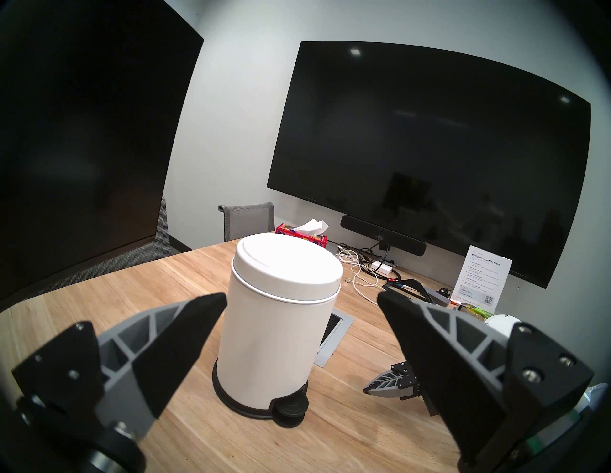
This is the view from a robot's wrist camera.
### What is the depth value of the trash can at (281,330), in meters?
0.299 m

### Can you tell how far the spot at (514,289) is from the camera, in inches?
40.6 in

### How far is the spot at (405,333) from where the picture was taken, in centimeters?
8.3 cm

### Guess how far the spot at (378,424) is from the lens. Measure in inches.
14.9 in

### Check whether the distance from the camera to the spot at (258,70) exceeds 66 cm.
Yep

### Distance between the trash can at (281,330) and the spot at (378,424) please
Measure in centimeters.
29.2 cm

